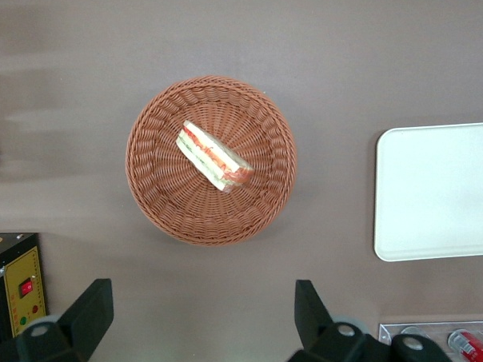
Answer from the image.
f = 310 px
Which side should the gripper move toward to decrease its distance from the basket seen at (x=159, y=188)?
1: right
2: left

2

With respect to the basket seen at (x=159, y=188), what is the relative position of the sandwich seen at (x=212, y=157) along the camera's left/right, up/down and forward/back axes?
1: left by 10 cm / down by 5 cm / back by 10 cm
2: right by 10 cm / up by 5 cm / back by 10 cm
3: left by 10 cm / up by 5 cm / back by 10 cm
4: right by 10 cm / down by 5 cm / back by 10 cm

2

